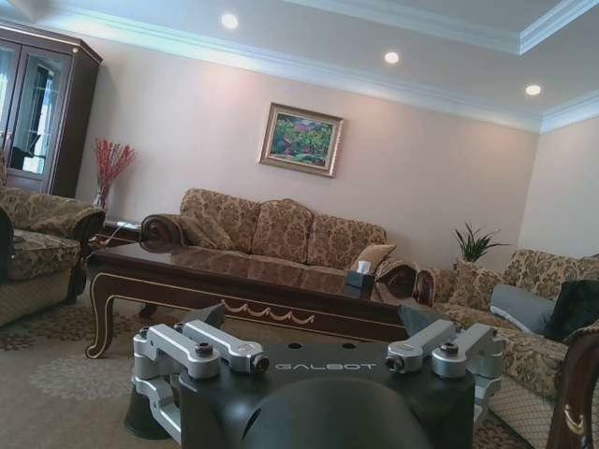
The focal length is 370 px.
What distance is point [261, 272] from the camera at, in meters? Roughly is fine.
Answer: 1.99 m
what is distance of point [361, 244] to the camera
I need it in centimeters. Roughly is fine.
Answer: 359 cm
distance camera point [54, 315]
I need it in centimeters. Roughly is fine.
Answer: 215 cm
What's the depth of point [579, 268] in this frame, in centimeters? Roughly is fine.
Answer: 228 cm
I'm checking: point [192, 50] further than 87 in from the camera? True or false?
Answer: true
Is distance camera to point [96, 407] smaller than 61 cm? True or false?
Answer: false
